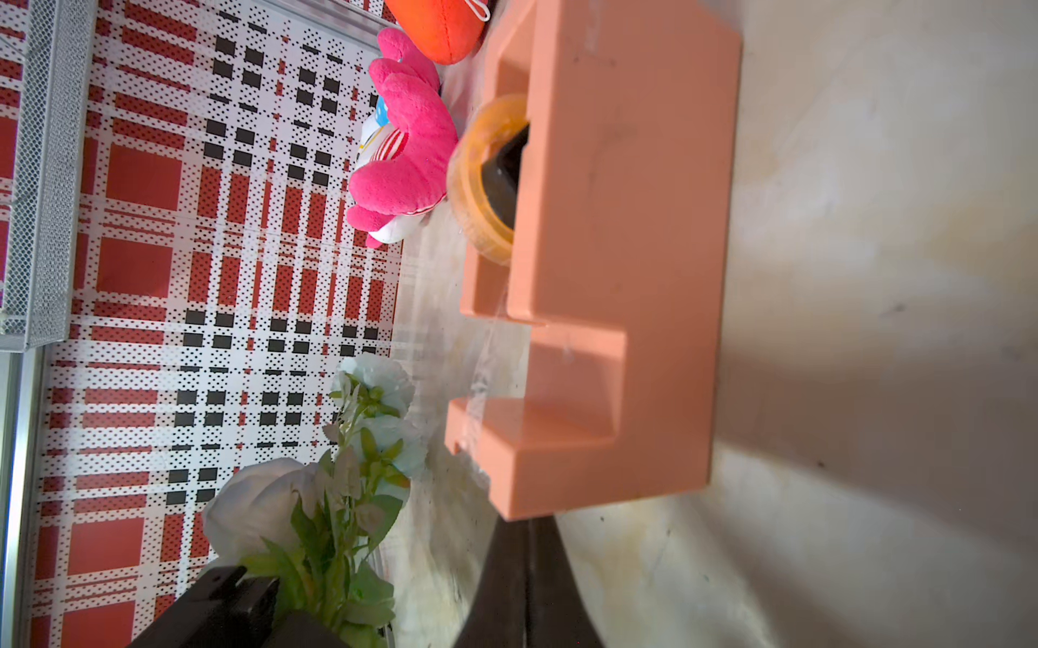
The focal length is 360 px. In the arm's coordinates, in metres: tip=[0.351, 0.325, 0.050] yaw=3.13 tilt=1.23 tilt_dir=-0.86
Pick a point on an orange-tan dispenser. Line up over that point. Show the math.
Orange-tan dispenser: at (617, 225)
Going straight down, the gripper lands at: (639, 514)
Offset right in the image ≈ 0.043 m, ignoring height (the point only appears left of the landing spot because of the viewpoint)
Offset up in the image ≈ 0.061 m
Image right, in the arm's axes = (cos(yaw), sin(yaw)) = (cos(3.13), sin(3.13)) = (-1.000, 0.012)
Image up, in the arm's axes = (-sin(yaw), cos(yaw)) = (-0.012, -1.000)
Move = offset right * image right + offset up * image up = 0.043 * (-1.000, 0.012) + 0.061 * (-0.012, -1.000) = (-0.044, -0.060) m
Goal = tip + move = (0.351, 0.325) + (-0.044, -0.060) = (0.307, 0.265) m
Length of the move = sqrt((-0.044)^2 + (-0.060)^2) = 0.074 m
Lined up to begin with (within 0.02 m)? 0.074 >= 0.02, so no
